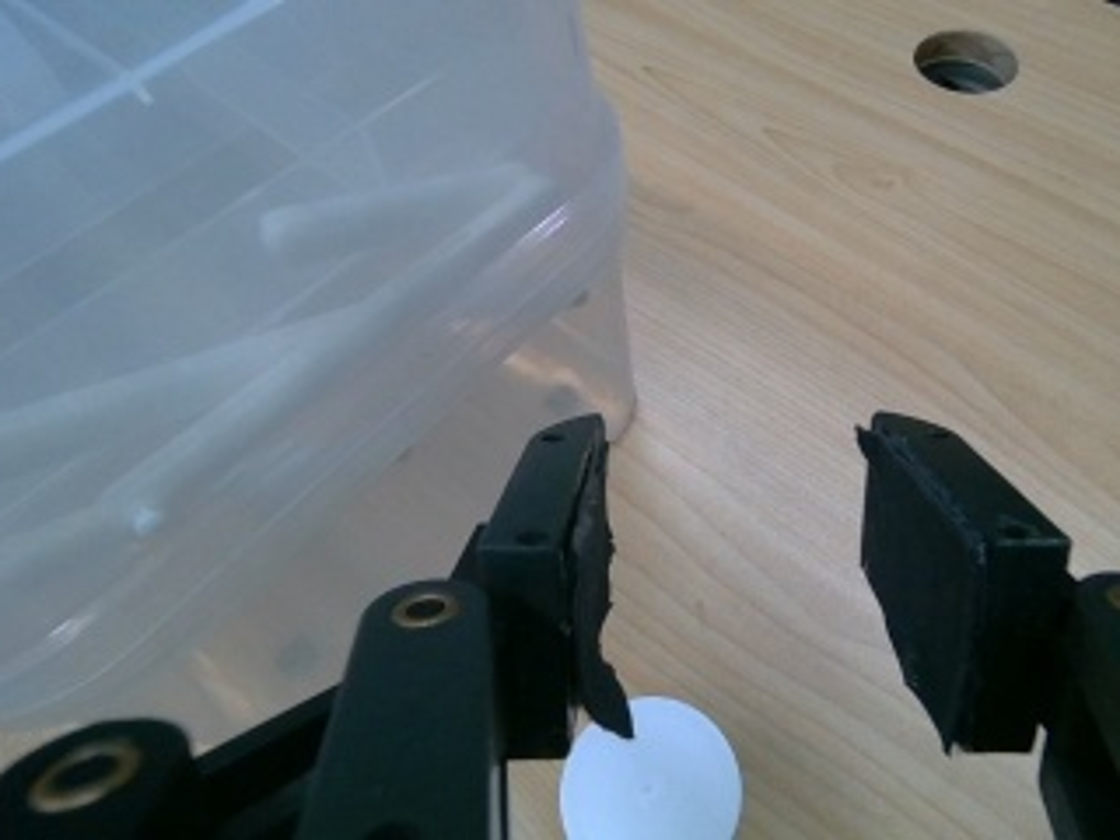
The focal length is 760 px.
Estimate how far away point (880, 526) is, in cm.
9.6
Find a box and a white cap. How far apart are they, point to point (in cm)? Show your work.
Box: at (281, 194), depth ≈ 13.5 cm
White cap: at (652, 789), depth ≈ 16.5 cm
Offset in the image plane ≈ 13.8 cm
Depth offset = 16.5 - 13.5 = 3.0 cm
Straight-line distance = √(offset in the image plane² + depth offset²) = √(13.8² + 3.0²) = 14.1 cm
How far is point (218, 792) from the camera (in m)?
0.061
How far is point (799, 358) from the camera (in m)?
0.286
